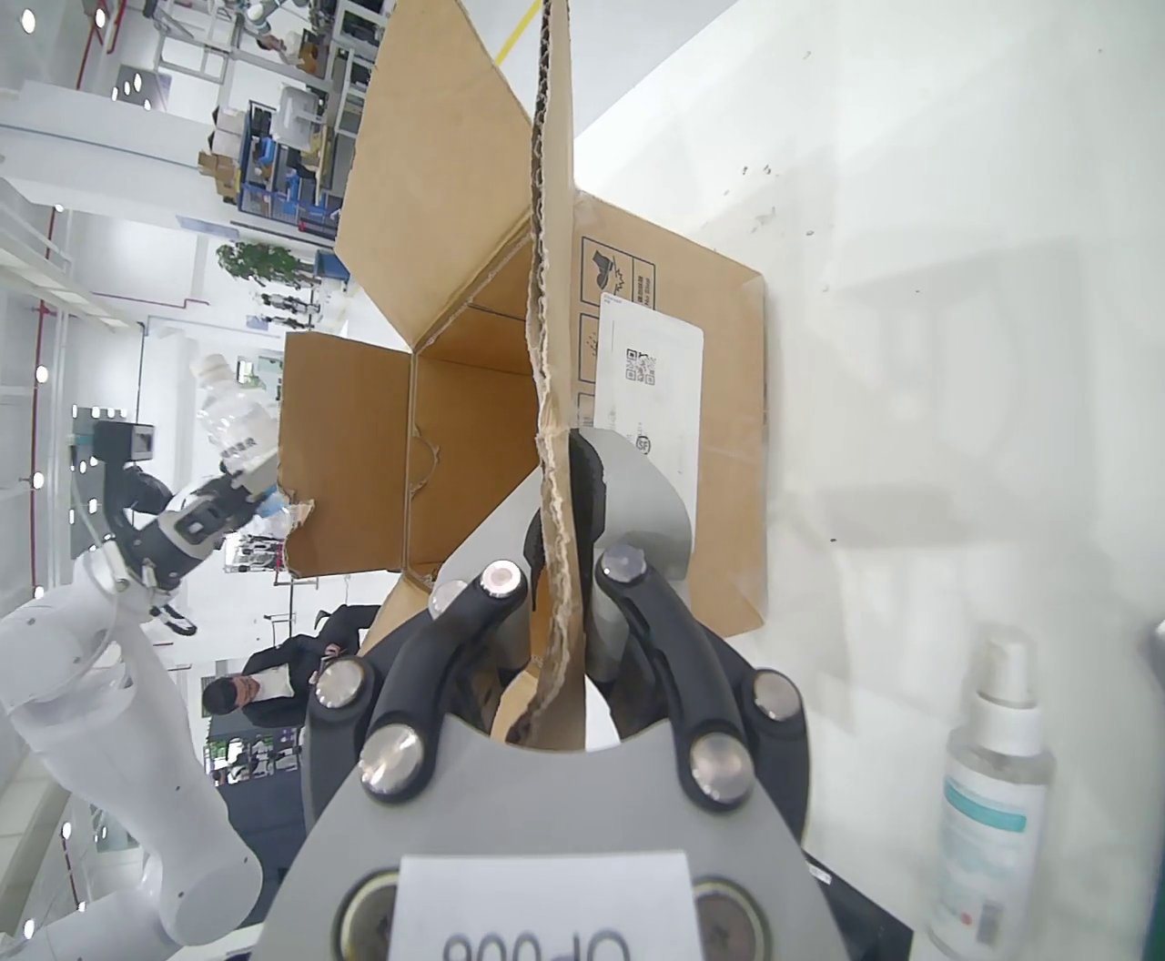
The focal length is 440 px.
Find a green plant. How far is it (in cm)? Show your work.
Pixel: (248, 261)
Edge pixels: (218, 263), (304, 265)
Size in the image = √((304 − 218)² + (265 − 263)²) = 86 px
Actual size ≈ 98.0 cm
Distance = focal length × actual size / size in the image = 440 × 98.0 / 86 = 501.4 cm
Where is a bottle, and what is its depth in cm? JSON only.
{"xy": [1001, 769], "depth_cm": 15.4}
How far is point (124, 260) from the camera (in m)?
4.780
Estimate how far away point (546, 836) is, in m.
0.050
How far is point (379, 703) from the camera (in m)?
0.064
